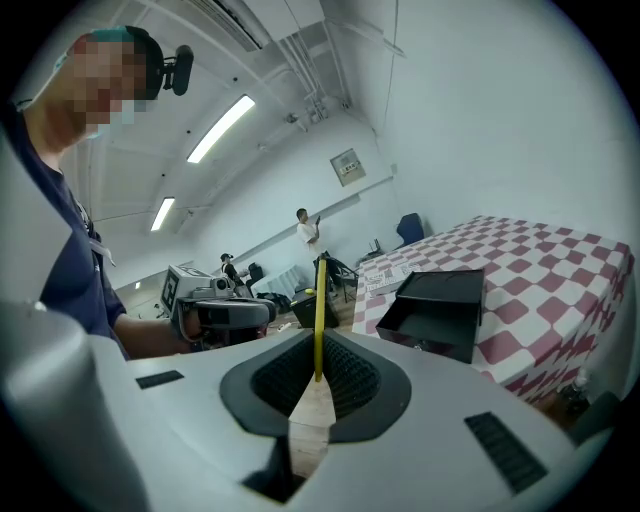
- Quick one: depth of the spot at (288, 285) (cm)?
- About 263.6 centimetres.
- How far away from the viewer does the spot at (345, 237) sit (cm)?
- About 285.3 centimetres.
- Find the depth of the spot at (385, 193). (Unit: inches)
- About 96.1 inches.
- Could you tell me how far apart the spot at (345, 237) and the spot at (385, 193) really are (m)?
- About 1.090 metres.
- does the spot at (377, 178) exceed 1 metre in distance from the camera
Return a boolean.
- True
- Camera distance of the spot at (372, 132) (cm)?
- About 216.7 centimetres.
